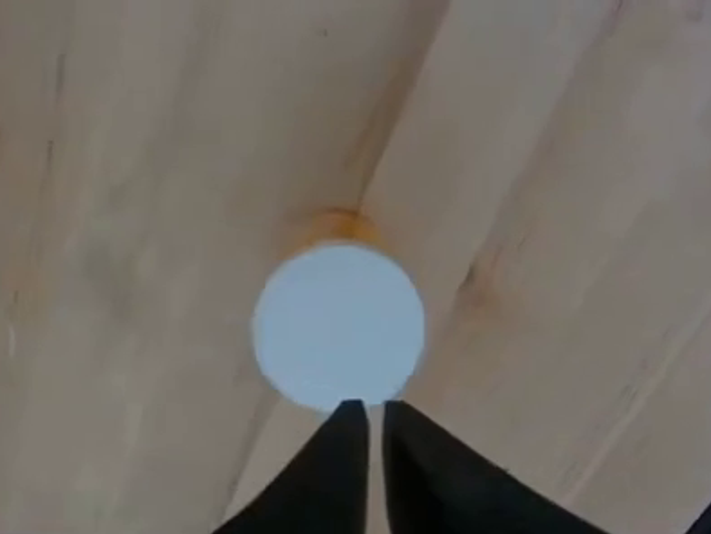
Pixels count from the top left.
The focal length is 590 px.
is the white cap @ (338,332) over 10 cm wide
No
